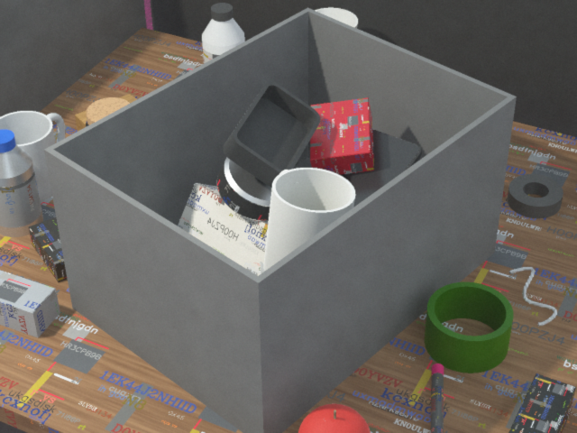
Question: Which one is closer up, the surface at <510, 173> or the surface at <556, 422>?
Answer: the surface at <556, 422>

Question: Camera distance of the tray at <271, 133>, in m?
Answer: about 1.22 metres

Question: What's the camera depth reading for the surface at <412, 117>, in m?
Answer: about 1.31 metres

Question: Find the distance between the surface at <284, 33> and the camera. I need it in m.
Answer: about 1.33 metres

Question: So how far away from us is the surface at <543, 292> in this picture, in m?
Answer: about 1.27 metres

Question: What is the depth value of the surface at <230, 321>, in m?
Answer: about 1.03 metres

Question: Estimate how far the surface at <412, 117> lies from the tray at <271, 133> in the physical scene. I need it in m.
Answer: about 0.19 metres

